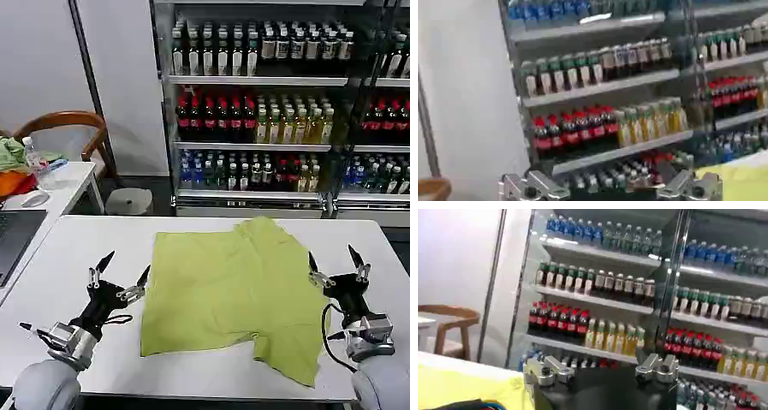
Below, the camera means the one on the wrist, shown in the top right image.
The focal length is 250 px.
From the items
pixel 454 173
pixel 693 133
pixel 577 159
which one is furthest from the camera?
pixel 454 173

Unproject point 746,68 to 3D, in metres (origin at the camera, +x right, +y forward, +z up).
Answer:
(1.210, 1.995, 0.251)

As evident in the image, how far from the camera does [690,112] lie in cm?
146.2

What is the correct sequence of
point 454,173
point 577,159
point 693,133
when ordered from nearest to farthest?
point 577,159, point 693,133, point 454,173

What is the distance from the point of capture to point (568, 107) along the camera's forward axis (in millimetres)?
1604

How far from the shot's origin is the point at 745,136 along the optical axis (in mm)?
1602

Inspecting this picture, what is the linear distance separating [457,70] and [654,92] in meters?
1.346

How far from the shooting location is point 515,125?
174.1cm

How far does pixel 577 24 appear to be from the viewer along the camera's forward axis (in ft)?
4.516

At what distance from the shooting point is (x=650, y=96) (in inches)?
70.34

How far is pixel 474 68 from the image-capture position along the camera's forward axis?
67.25 inches

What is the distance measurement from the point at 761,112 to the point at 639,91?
0.765 m

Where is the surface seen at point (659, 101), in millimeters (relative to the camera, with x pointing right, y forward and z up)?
(388, 1494, -7)

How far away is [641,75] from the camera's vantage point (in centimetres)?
145.6

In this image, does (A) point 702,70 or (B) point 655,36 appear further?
(B) point 655,36

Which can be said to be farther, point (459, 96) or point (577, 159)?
point (459, 96)

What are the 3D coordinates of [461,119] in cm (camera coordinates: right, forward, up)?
(-88.1, 168.4, -12.6)

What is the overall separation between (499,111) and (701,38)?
1.383 m

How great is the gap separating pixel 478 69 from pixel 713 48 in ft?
5.000

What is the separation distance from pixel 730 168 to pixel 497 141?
58.63 inches

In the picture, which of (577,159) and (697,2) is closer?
(577,159)

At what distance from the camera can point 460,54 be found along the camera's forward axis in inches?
66.69

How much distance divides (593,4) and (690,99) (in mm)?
758
